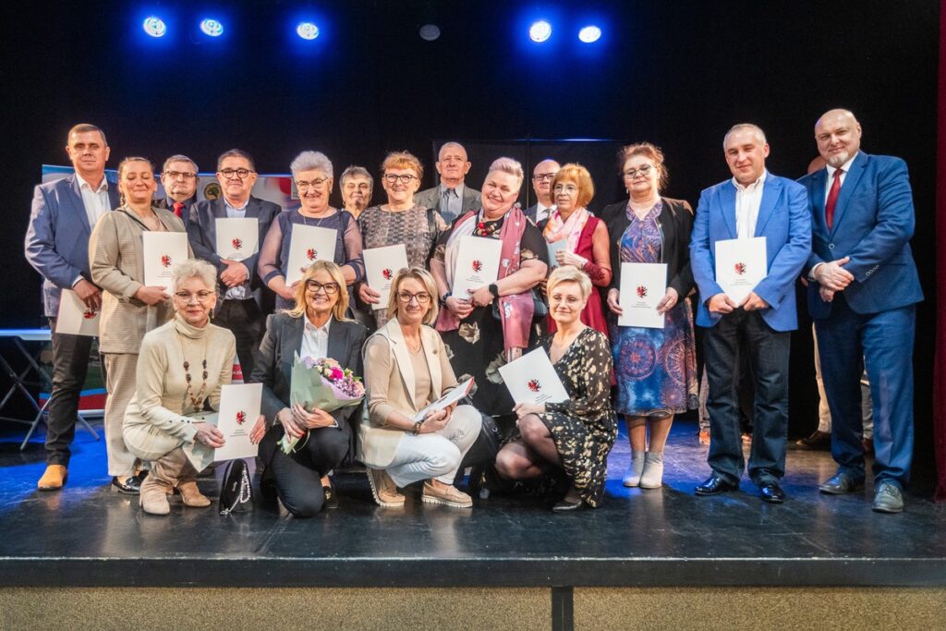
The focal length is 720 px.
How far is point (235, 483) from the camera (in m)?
3.217
